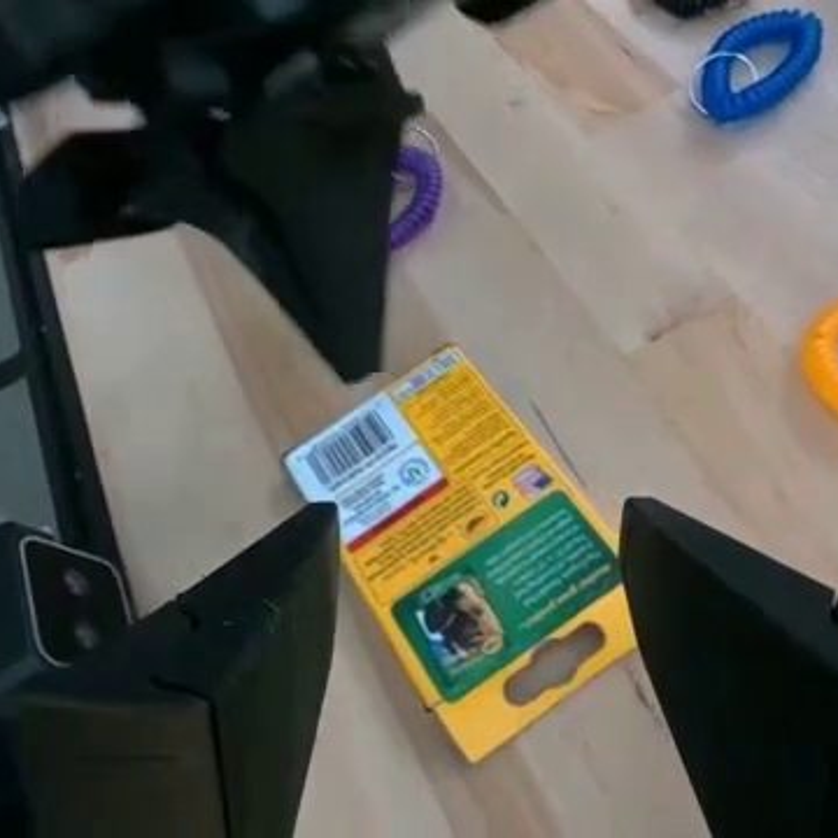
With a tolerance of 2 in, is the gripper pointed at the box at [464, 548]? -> no
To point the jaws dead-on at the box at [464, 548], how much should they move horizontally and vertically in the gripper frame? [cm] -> 0.1 cm right; 6.2 cm down.
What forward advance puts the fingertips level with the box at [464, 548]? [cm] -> Roughly 10.5 cm.
